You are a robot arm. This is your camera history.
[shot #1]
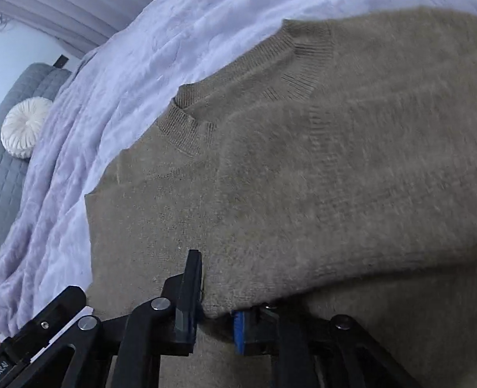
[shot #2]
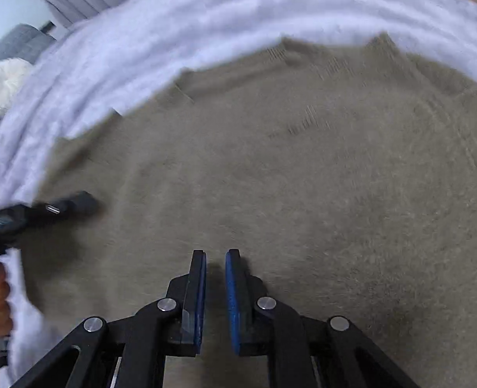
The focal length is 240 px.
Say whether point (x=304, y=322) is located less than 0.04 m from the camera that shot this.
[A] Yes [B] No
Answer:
B
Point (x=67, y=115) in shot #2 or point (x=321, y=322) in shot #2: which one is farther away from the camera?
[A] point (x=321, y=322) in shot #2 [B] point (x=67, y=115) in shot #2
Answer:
B
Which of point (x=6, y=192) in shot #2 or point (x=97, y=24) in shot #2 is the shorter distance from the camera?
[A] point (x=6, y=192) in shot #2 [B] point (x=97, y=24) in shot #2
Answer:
A
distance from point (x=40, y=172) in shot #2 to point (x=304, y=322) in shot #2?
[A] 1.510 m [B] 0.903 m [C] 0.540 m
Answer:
C
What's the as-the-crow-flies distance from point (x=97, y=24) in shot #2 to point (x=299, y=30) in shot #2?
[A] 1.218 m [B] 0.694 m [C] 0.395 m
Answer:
A
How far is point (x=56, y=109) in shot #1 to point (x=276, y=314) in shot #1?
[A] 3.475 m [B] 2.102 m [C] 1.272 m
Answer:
C
